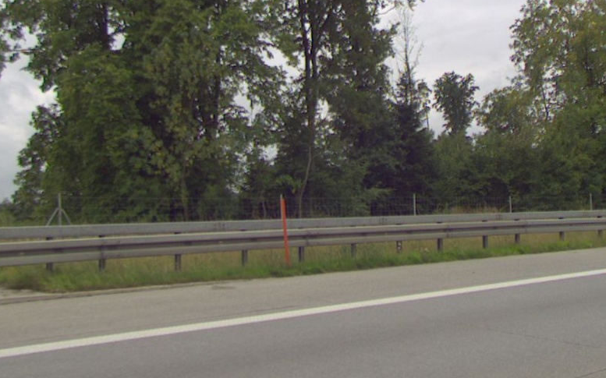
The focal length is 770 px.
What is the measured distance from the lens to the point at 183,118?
36432 mm

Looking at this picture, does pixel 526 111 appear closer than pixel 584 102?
No

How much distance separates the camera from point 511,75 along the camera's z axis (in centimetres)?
6779

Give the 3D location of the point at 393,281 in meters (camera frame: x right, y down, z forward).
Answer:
(1.40, 1.38, 11.95)

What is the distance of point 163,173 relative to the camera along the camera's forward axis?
119 ft

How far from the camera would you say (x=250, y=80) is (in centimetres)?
3490

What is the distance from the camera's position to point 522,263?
1471cm

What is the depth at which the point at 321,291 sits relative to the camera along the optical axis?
10728mm

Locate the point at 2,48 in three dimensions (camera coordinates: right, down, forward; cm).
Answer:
(-1387, -625, 3585)

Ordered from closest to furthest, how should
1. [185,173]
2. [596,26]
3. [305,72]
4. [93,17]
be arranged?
[185,173]
[93,17]
[305,72]
[596,26]

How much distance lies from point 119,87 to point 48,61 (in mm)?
7842

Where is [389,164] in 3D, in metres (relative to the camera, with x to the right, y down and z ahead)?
(5.60, -1.56, 49.82)

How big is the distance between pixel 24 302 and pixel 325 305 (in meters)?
3.76

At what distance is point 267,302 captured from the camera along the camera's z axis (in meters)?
9.71

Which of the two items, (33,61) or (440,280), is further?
(33,61)

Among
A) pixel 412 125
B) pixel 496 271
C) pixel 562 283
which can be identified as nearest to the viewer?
pixel 562 283

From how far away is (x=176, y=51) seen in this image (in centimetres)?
3340

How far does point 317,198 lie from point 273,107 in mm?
11107

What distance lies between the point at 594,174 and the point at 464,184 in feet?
32.8

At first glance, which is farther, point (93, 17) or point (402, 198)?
point (402, 198)

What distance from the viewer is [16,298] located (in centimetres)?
992

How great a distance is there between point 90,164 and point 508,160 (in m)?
30.2

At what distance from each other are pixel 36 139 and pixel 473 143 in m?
32.9
